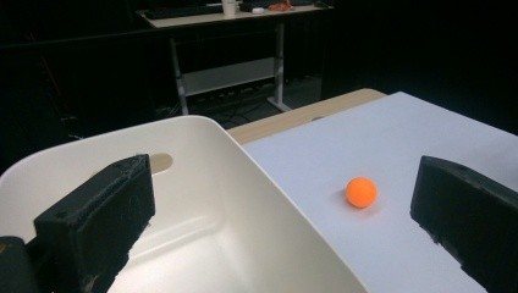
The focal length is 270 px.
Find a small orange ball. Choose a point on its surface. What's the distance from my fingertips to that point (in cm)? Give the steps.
Where the fingertips would meet: pixel (281, 164), depth ≈ 11.4 cm
Small orange ball: pixel (361, 191), depth ≈ 35.0 cm
Ahead = object depth - fingertip depth = 35.0 - 11.4 = 23.6 cm
Right of the fingertips ≈ 12.5 cm
Down from the fingertips ≈ 5.1 cm
Distance = sqrt(ahead^2 + right^2 + down^2) = sqrt(23.6^2 + 12.5^2 + 5.1^2) = 27.2 cm
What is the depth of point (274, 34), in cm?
229.9
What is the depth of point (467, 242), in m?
0.067
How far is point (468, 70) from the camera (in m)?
0.792
